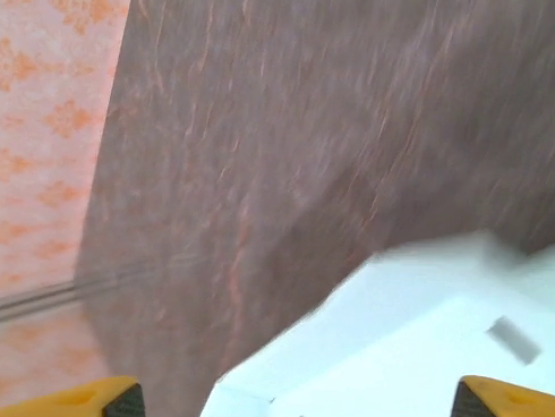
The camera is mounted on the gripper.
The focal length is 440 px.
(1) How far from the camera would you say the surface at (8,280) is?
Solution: 718 mm
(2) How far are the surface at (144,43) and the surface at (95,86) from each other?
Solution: 108 mm
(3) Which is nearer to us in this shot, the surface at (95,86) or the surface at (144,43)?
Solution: The surface at (144,43)
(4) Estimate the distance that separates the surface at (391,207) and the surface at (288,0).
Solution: 138 mm
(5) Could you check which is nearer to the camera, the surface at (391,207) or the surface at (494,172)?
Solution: The surface at (494,172)
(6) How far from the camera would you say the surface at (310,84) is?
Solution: 264 mm
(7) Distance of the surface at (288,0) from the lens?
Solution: 267 mm
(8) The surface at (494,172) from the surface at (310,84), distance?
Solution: 120 mm
